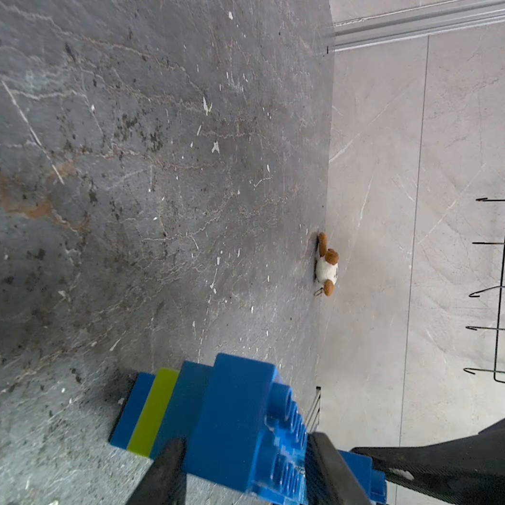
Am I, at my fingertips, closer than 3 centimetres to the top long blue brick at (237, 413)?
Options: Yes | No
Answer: Yes
